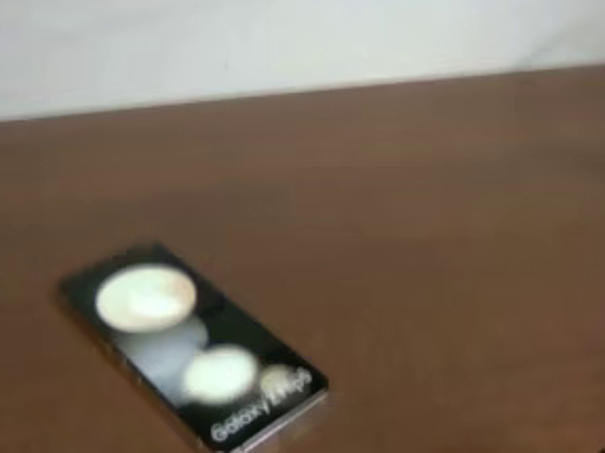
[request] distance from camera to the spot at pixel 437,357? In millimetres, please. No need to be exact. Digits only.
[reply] 365
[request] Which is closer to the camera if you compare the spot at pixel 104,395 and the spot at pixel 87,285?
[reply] spot at pixel 104,395
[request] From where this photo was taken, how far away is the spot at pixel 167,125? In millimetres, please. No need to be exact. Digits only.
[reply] 588
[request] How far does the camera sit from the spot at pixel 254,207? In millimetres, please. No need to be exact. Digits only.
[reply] 483
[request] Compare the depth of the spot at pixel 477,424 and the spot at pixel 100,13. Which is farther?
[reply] spot at pixel 100,13
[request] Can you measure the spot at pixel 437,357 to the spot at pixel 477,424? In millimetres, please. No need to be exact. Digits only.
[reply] 47
